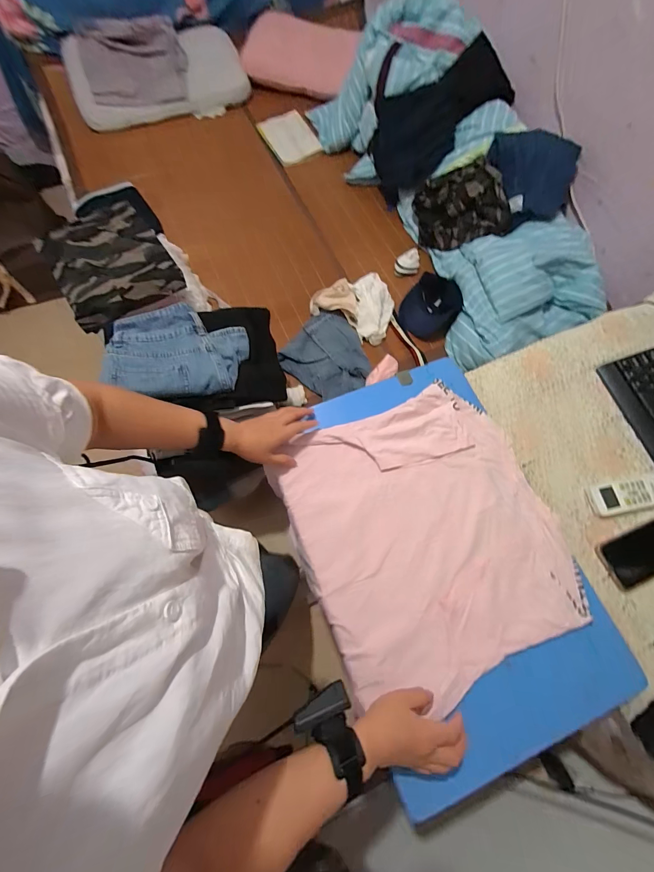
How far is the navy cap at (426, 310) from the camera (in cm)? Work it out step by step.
Edges: (451, 279), (414, 337)
True size ~ 22.3 cm
Apparent size = sqrt((451 - 414)**2 + (337 - 279)**2) = 69 px
Focal length ~ 340 px
Distance from the camera = focal length * true size / apparent size = 340 * 22.3 / 69 = 109.9 cm
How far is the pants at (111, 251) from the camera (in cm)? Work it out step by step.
Edges: (88, 198), (152, 305)
True size ~ 31.2 cm
Apparent size = sqrt((152 - 88)**2 + (305 - 198)**2) = 125 px
Distance from the camera = focal length * true size / apparent size = 340 * 31.2 / 125 = 84.9 cm
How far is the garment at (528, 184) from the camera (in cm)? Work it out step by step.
Edges: (536, 129), (535, 220)
True size ~ 27.7 cm
Apparent size = sqrt((536 - 535)**2 + (220 - 129)**2) = 91 px
Distance from the camera = focal length * true size / apparent size = 340 * 27.7 / 91 = 103.5 cm
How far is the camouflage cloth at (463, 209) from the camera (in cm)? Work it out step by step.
Edges: (415, 219), (504, 191)
True size ~ 30.5 cm
Apparent size = sqrt((504 - 415)**2 + (219 - 191)**2) = 93 px
Distance from the camera = focal length * true size / apparent size = 340 * 30.5 / 93 = 111.5 cm
